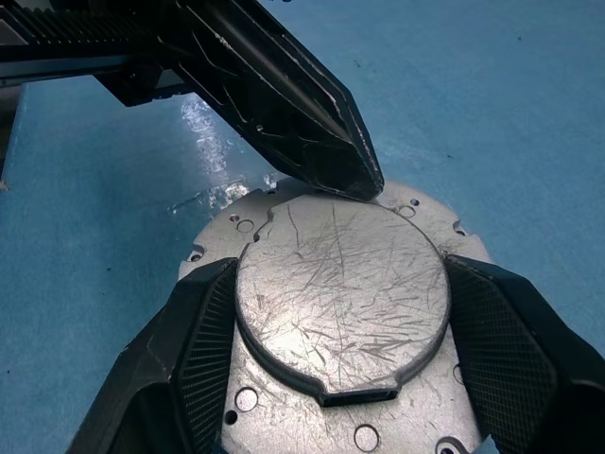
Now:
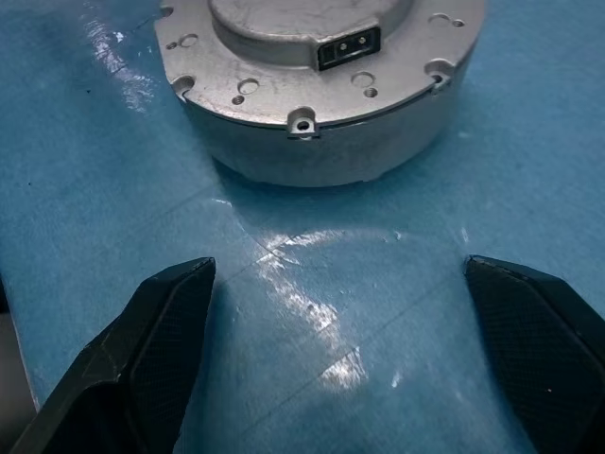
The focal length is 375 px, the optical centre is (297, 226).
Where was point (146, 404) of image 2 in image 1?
on the gripper
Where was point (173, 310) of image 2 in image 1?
on the gripper
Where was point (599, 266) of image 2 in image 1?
out of view
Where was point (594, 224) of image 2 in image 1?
out of view
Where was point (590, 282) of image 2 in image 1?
out of view
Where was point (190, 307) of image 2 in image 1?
on the gripper
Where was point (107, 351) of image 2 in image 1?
on the gripper
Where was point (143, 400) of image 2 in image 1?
on the gripper
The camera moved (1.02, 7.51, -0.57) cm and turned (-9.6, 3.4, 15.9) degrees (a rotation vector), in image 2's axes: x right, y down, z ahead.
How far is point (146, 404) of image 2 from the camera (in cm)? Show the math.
Same point in image 1: it moves with the camera, so can't triangulate
Depth ≈ 6.2 cm
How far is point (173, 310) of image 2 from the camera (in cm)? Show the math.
Same point in image 1: it moves with the camera, so can't triangulate
Depth ≈ 7.3 cm
